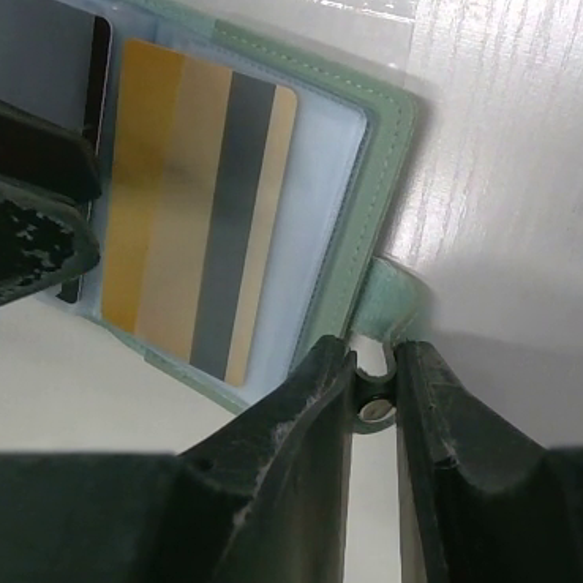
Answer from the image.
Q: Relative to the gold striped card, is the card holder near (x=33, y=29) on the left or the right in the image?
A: left
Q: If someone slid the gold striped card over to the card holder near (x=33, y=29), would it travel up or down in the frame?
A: up
